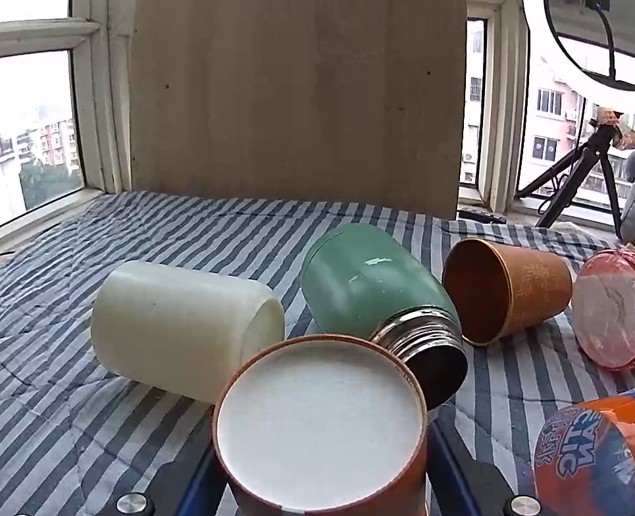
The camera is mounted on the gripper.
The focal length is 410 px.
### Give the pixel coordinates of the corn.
Not in view

### Find any cup. Give the pixel, then the depth in m.
326,476, 0.079 m

### What's the camera depth reading for the point at 104,503?
Approx. 0.148 m

### What distance is there between the point at 68,195 and the point at 95,347?
Approx. 0.660 m

